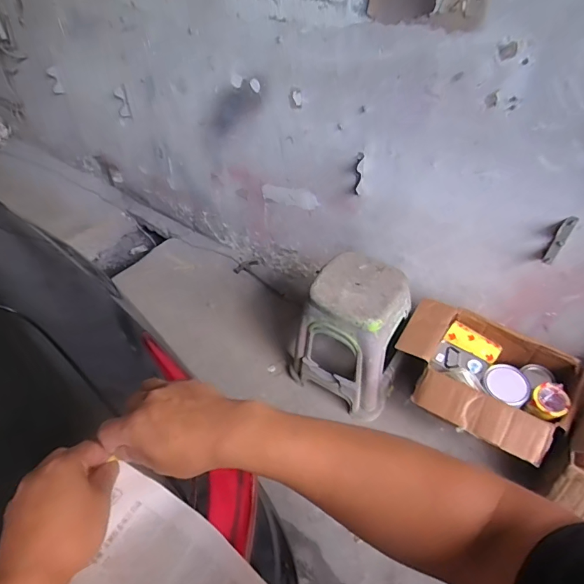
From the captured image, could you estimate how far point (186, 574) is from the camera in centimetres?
38.0

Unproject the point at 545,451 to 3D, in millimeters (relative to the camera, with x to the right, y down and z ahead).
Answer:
(739, 467, 1187)

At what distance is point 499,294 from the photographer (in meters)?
1.484

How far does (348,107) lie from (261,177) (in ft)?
1.986

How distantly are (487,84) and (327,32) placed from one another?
52.4 centimetres

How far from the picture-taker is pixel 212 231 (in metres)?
2.348

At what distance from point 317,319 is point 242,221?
0.966 m

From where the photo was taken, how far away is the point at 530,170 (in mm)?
1140

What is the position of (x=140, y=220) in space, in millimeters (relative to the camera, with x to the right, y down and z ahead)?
(-1009, -477, 2687)

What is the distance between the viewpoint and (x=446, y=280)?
1.573m

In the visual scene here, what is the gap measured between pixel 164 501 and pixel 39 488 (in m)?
0.151

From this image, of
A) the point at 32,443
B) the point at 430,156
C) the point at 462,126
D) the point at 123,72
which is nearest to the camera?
the point at 32,443

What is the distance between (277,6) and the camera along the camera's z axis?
1335 mm

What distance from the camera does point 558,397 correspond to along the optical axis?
1.269m

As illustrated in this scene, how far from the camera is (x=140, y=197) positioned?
271.7 cm

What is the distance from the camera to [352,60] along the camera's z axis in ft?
4.184

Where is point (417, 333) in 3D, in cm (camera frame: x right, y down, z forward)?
(44.6, 14.7, 144.9)

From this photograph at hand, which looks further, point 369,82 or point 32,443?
point 369,82

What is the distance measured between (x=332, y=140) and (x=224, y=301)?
92.3 cm

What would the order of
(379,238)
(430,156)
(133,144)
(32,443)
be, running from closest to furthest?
1. (32,443)
2. (430,156)
3. (379,238)
4. (133,144)

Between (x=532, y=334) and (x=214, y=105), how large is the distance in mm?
1595

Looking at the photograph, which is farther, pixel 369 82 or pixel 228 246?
pixel 228 246

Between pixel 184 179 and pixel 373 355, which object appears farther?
pixel 184 179
